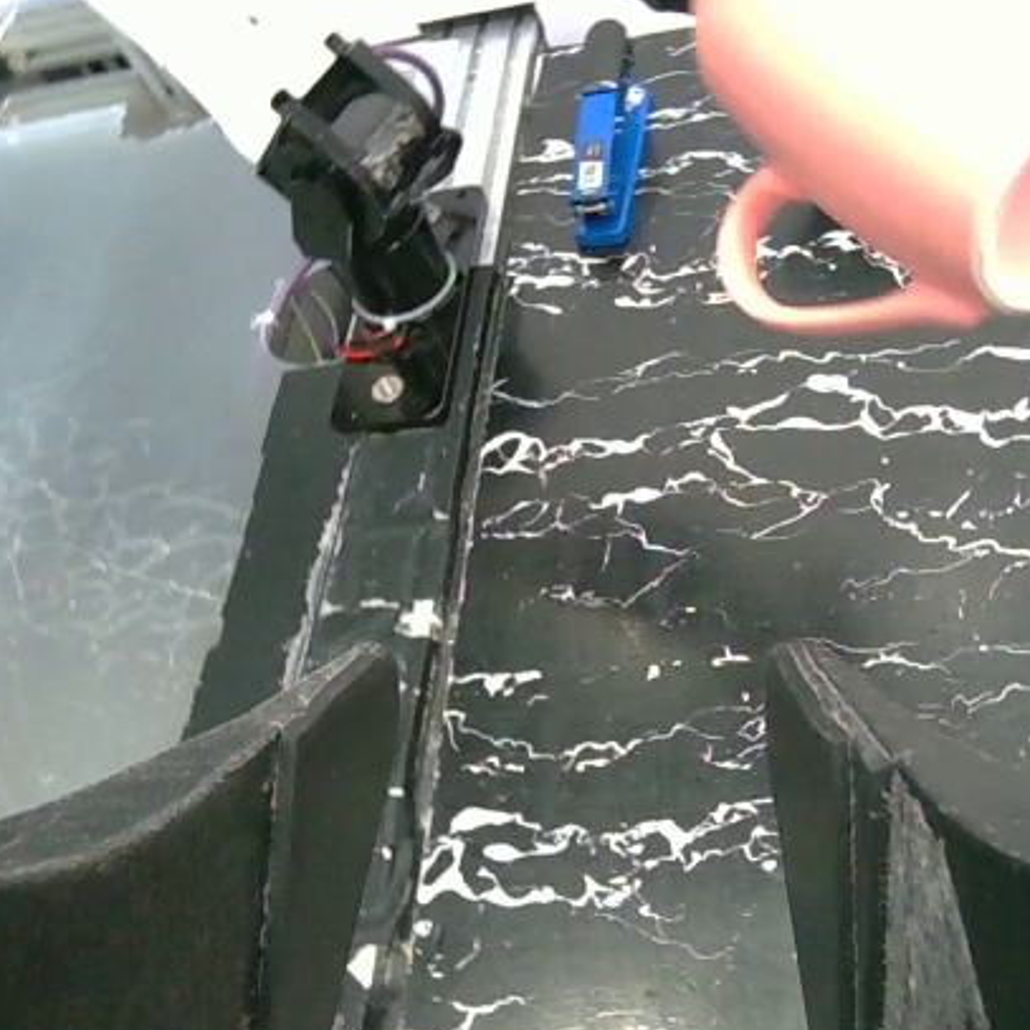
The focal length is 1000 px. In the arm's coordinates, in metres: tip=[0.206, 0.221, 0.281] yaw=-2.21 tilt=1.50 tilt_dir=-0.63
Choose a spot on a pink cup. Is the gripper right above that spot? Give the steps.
Pink cup: at (998, 102)
Spot straight below the gripper: (750, 1003)
Gap right in the picture ≈ 0.080 m
Gap up in the picture ≈ 0.097 m
Picture right, in the arm's axes = (cos(yaw), sin(yaw)) = (cos(-2.21), sin(-2.21)) = (-0.597, -0.803)
Picture up, in the arm's axes = (-sin(yaw), cos(yaw)) = (0.803, -0.597)
Move = gap right · picture right + gap up · picture up = 0.080 · (-0.597, -0.803) + 0.097 · (0.803, -0.597) = (0.030, -0.122) m
Target = tip + move = (0.206, 0.221) + (0.030, -0.122) = (0.236, 0.099) m
Distance to move = √(0.030² + (-0.122)²) = 0.126 m
Lined up (within 0.02 m)? 0.126 ≥ 0.02, so no
